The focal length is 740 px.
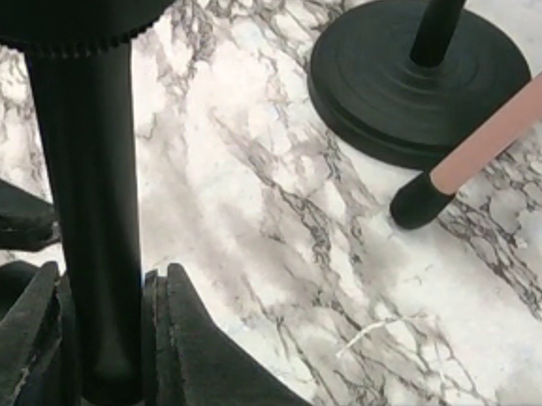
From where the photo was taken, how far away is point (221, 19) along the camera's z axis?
16.57 inches

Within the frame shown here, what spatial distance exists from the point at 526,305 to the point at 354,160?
0.099 meters

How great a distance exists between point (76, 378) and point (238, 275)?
208mm

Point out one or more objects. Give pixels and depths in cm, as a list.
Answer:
- stand (104, 256): 10.4 cm

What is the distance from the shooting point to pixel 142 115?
0.374m

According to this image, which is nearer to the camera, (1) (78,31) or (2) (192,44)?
(1) (78,31)

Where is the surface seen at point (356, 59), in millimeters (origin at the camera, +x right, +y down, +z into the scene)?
(42, -73, 385)

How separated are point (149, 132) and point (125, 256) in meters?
0.268

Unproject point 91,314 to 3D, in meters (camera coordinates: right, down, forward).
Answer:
(-0.028, 0.018, 0.113)

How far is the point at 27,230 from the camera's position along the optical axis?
14.1cm

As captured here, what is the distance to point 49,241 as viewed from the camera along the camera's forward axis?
0.485ft

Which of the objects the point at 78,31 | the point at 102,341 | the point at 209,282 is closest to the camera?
the point at 78,31

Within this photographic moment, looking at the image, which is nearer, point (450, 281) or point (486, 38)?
point (450, 281)

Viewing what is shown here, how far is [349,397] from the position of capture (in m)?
0.300

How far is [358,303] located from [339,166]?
7.4 centimetres

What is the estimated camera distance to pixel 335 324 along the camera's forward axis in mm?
317

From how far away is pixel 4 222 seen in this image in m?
0.138

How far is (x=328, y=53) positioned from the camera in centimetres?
39.2
